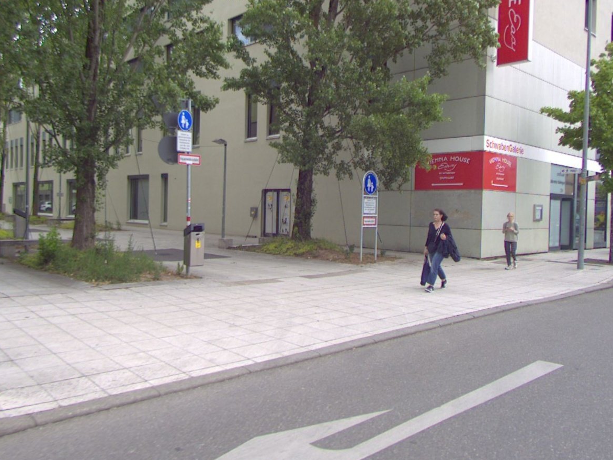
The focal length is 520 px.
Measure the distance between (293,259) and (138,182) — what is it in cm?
2094

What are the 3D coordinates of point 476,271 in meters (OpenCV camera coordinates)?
(4.36, 1.03, 14.01)

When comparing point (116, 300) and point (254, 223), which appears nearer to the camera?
point (116, 300)

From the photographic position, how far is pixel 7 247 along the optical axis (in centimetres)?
1320

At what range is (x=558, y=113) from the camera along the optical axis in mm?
18669

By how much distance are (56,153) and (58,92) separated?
1.27 m

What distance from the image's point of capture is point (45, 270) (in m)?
10.5

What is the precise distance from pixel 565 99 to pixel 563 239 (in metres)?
5.44

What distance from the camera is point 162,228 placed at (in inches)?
1149

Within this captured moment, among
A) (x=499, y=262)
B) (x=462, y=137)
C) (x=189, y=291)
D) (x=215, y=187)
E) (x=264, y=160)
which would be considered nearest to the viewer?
(x=189, y=291)

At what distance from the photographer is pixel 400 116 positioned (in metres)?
13.7

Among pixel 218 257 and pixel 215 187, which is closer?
pixel 218 257

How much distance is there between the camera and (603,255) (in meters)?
19.3

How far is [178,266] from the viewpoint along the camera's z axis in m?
11.0

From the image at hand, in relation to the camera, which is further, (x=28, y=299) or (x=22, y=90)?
(x=22, y=90)

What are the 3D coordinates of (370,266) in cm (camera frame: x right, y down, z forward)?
(166, 93, 1399)

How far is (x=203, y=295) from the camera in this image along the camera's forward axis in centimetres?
873

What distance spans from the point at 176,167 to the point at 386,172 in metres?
16.7

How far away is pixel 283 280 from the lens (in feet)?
36.6

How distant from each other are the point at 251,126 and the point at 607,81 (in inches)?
577

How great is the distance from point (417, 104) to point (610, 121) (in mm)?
7501

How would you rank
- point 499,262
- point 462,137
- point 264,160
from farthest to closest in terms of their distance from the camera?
1. point 264,160
2. point 462,137
3. point 499,262

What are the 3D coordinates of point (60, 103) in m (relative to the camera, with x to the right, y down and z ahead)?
(-5.42, -2.67, 10.89)
